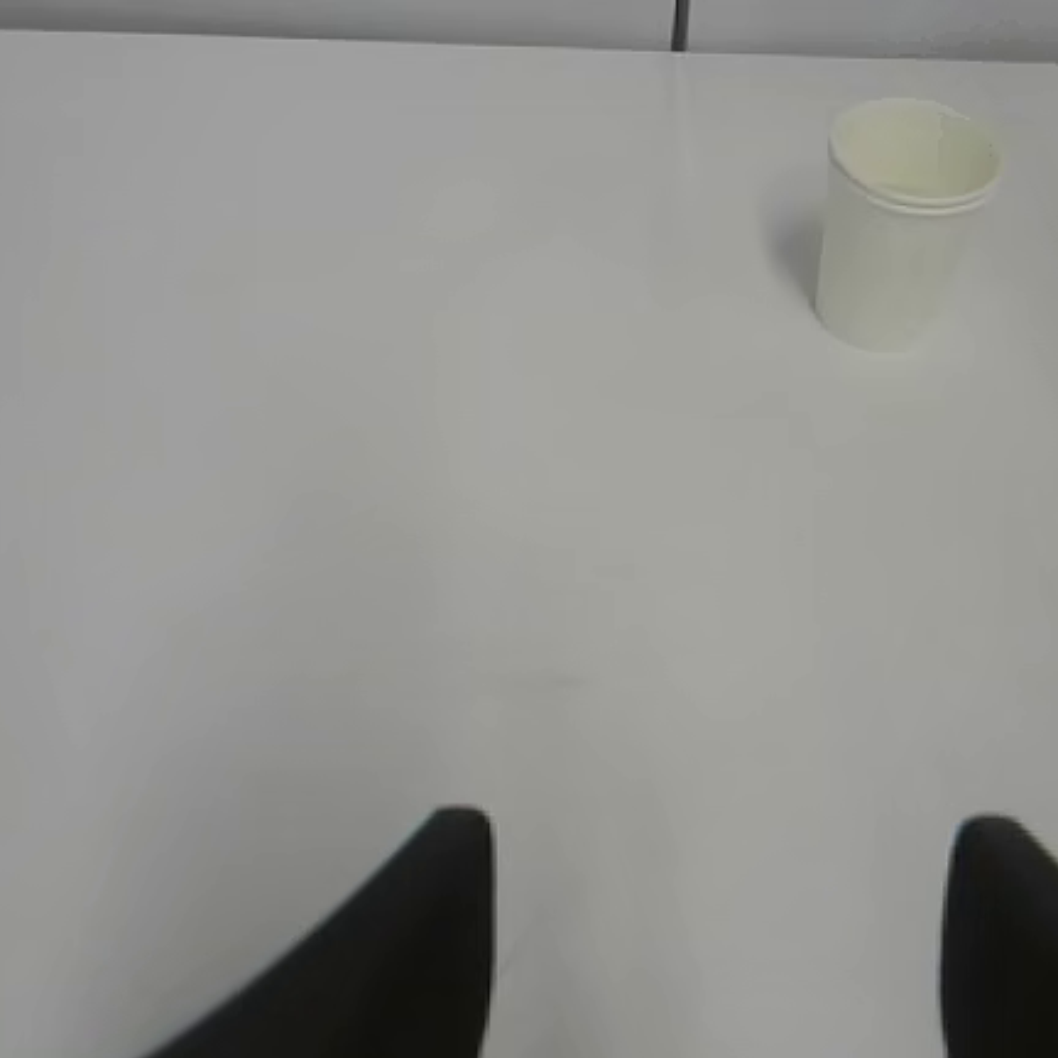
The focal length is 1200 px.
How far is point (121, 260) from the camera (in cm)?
52.3
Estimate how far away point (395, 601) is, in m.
0.424
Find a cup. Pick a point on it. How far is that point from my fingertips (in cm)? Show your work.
Where the fingertips would meet: pixel (733, 865), depth ≈ 12.0 cm
Cup: pixel (914, 165), depth ≈ 52.0 cm
Ahead = object depth − fingertip depth = 52.0 − 12.0 = 40.0 cm
Right of the fingertips ≈ 8.5 cm
Down from the fingertips ≈ -19.6 cm
Distance = √(ahead² + right² + down²) = √(40.0² + 8.5² + (-19.6)²) = 45.3 cm
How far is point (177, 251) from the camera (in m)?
0.531
